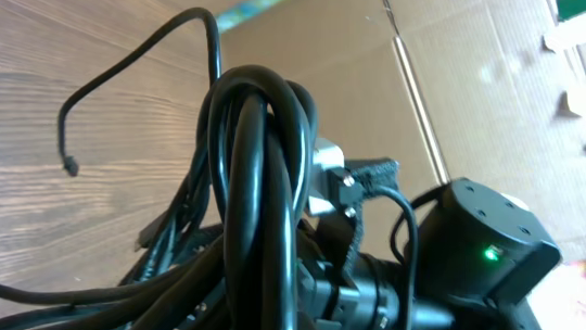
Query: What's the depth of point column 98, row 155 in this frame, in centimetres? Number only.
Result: 48.1
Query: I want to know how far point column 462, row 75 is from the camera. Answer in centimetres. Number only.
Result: 81.6
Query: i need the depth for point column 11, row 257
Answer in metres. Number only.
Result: 0.338
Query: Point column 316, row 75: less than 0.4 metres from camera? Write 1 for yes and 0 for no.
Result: 0
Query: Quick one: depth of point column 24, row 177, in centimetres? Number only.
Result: 37.6
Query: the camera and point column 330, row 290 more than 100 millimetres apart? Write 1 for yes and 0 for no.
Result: 1
